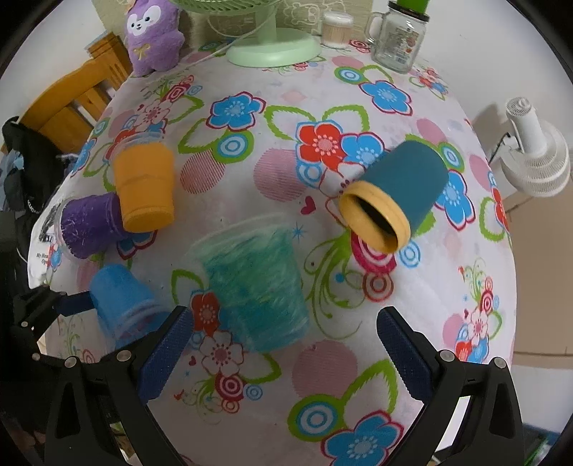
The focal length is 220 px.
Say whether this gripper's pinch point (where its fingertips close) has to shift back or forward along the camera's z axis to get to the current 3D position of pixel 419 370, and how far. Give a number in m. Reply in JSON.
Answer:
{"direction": "back", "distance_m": 0.066}

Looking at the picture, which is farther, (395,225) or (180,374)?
(180,374)

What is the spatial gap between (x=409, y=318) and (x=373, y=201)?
0.12m

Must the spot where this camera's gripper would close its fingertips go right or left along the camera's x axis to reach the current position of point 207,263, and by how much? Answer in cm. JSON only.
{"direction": "left", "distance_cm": 4.8}

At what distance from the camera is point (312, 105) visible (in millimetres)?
240

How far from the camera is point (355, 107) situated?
0.782 ft

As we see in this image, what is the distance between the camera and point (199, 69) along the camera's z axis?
0.922 ft

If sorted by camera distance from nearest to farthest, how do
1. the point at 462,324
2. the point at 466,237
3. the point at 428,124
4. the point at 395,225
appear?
the point at 395,225
the point at 462,324
the point at 466,237
the point at 428,124

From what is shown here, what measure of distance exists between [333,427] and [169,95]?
0.49m

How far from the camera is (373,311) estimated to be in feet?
0.58

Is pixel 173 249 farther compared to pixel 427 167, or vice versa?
pixel 173 249

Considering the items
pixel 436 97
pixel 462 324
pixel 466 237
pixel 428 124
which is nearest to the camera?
pixel 462 324

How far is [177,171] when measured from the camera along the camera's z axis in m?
0.22

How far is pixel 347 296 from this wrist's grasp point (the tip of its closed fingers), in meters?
0.07

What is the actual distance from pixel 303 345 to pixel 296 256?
0.08 metres

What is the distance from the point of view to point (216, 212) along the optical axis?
8.08 inches

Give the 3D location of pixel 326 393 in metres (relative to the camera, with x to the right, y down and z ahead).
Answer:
(0.036, 0.130, 0.160)

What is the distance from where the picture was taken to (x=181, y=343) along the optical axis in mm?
93

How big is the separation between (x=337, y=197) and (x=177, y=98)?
291 mm

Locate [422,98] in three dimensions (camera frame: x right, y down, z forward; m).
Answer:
(0.227, -0.242, 0.250)

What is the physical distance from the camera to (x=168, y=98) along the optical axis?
0.861 feet

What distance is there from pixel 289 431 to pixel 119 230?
0.25 m

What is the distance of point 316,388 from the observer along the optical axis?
0.16 m

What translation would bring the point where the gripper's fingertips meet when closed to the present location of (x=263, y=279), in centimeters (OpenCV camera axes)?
(-1.4, -1.6, 0.2)

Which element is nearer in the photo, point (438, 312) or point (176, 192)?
point (438, 312)

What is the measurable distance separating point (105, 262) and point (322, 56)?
0.45 metres

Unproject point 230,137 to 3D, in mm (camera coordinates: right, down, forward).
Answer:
(-63, -125, 229)
